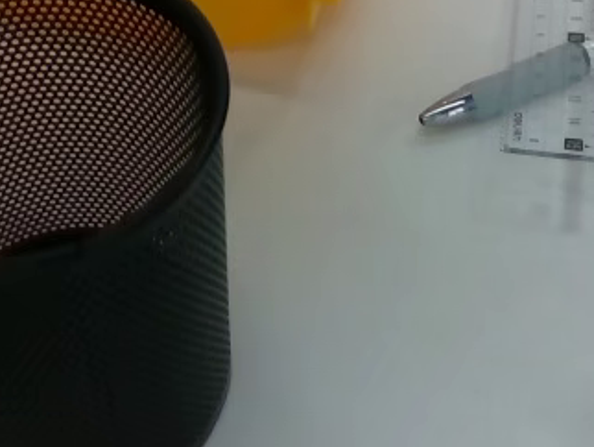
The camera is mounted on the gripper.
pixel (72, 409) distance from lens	8.9 in
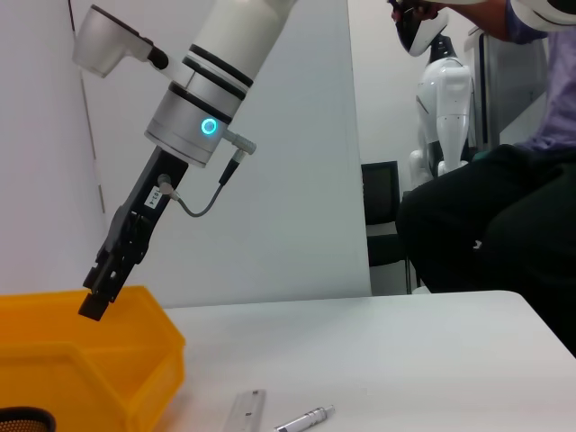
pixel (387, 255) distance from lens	99.5 in
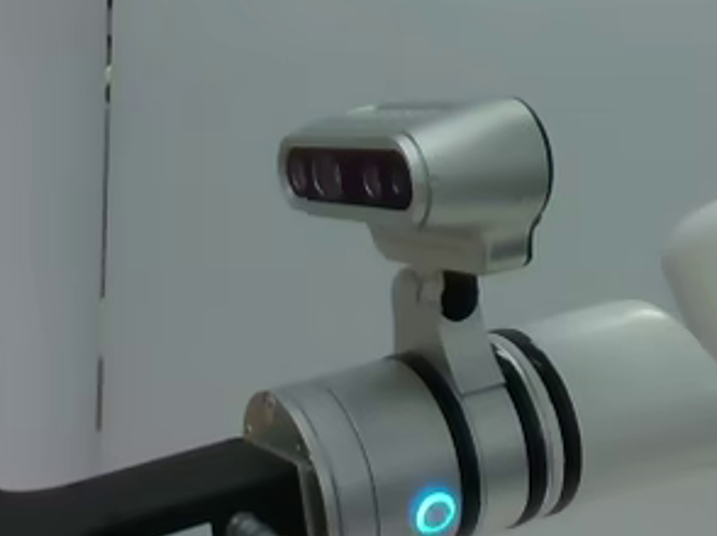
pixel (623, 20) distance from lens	33.1 in
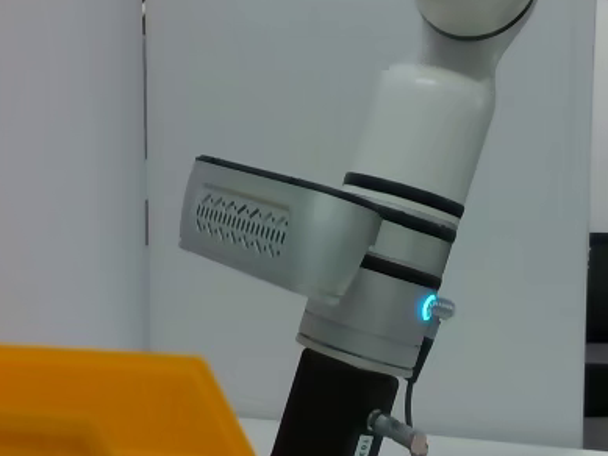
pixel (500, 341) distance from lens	32.5 in
